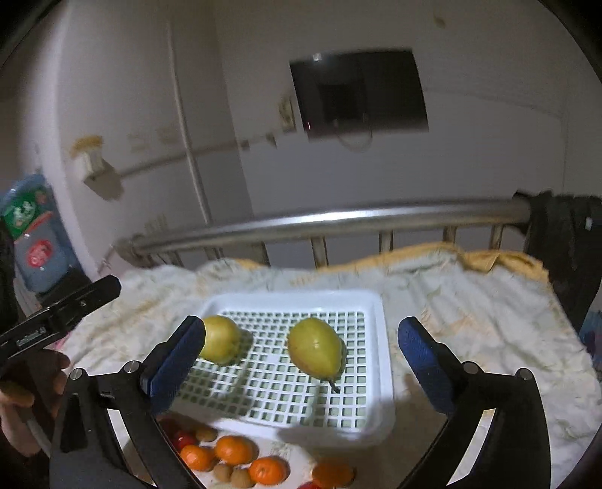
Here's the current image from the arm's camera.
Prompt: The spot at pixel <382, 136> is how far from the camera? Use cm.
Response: Somewhere near 121.4 cm.

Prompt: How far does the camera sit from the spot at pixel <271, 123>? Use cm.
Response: 132.8 cm from the camera.

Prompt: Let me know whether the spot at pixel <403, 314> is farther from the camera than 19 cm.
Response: yes

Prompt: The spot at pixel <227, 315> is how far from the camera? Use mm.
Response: It's about 408 mm away.

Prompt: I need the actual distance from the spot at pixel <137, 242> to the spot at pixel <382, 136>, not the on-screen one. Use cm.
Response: It comes to 135.9 cm.

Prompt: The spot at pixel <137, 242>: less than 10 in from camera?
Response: no

